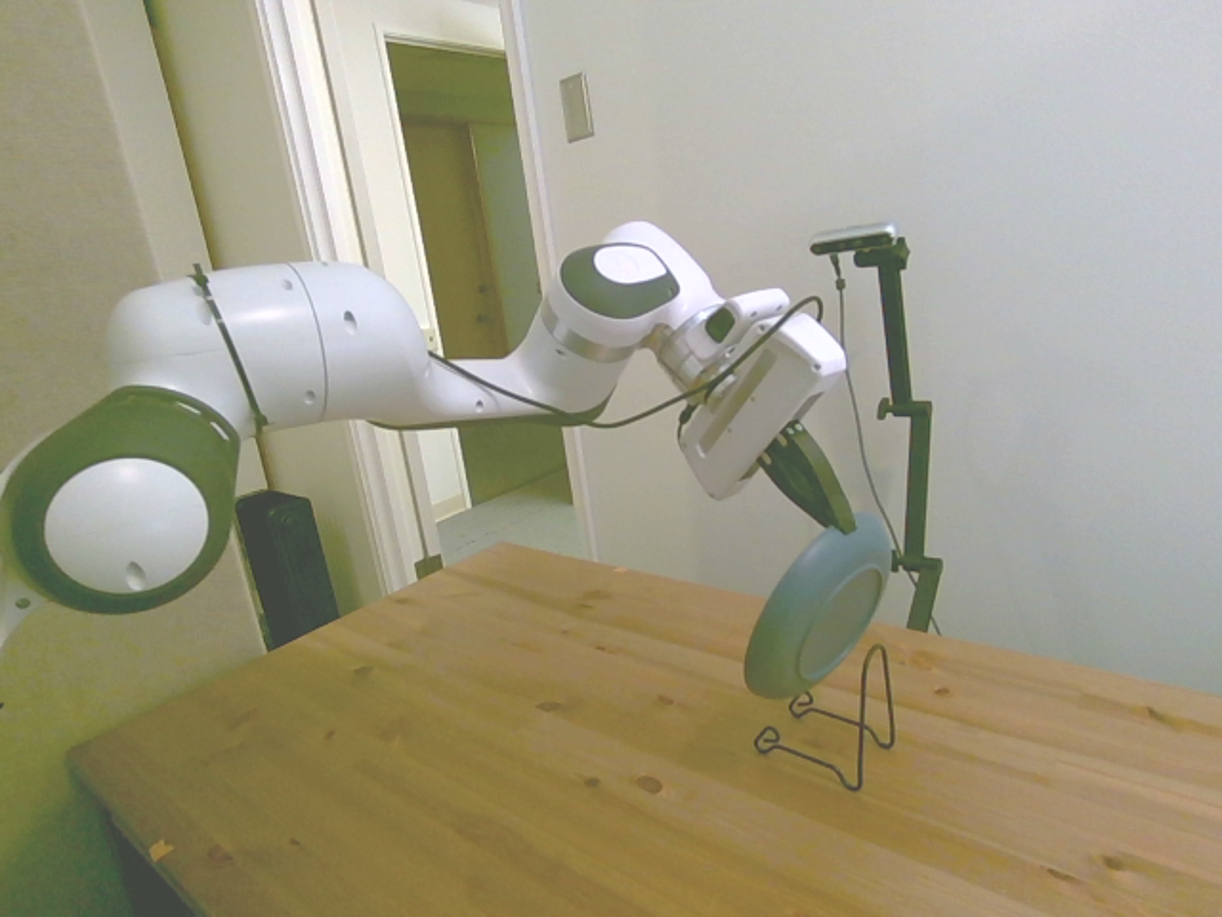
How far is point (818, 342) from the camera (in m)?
0.580
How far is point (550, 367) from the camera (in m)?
0.663
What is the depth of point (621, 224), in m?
0.703
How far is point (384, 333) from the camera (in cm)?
50.5
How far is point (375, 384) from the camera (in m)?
0.516
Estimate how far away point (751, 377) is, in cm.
63.5
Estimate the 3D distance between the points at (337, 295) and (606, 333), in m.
0.219
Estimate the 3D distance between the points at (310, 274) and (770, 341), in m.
0.345
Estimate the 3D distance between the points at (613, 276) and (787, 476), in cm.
22.3
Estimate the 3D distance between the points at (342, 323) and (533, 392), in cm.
22.4
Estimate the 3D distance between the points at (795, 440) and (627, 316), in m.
0.173
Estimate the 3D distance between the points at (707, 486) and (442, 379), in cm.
26.6
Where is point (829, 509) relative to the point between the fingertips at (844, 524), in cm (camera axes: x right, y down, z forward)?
-1.4, -1.3, -0.6
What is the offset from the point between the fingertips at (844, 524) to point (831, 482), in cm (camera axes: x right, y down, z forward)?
-1.0, -3.5, 0.3
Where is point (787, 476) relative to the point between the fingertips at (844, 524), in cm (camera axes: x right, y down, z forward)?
-4.2, -3.9, 2.1
